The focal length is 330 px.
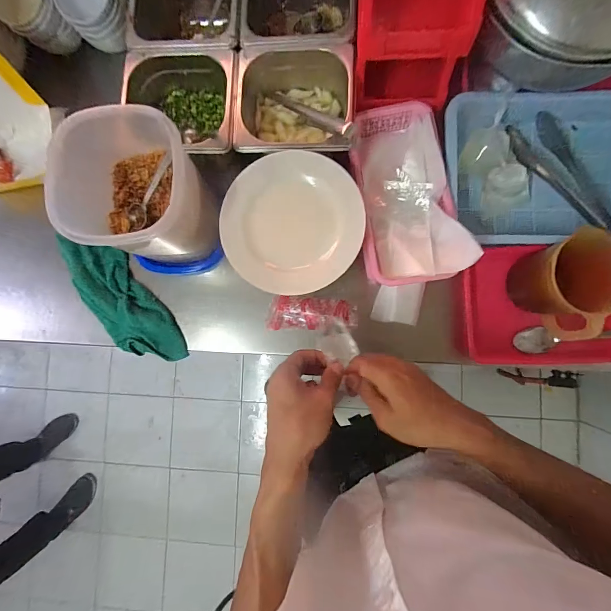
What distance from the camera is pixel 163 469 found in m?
1.41

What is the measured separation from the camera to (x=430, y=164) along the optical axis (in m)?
0.51

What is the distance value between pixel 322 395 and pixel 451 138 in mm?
426

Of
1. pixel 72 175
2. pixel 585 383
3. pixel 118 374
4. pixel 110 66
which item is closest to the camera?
pixel 72 175

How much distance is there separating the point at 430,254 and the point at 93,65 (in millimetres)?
696

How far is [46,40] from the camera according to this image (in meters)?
0.56

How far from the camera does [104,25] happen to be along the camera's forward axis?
551mm

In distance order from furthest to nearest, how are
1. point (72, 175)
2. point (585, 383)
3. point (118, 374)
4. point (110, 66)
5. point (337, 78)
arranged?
point (118, 374) > point (585, 383) > point (110, 66) > point (337, 78) > point (72, 175)

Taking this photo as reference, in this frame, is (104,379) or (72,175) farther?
(104,379)

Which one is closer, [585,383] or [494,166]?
[494,166]

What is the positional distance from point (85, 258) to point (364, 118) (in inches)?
20.30

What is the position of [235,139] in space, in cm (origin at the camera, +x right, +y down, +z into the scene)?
(-10.3, -24.4, 48.4)

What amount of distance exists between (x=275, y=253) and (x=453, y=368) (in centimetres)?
111.3

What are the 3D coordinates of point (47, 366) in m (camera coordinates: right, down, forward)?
(-1.161, 0.274, 1.482)

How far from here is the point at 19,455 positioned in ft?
4.41

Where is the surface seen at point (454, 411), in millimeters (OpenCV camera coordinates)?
(157, 112, 348)

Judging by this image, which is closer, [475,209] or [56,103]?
[475,209]

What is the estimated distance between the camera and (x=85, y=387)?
1486mm

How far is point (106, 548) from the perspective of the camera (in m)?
1.37

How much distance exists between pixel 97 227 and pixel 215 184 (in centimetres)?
20.1

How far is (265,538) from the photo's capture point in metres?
0.29

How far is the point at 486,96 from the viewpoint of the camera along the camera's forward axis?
0.48 m
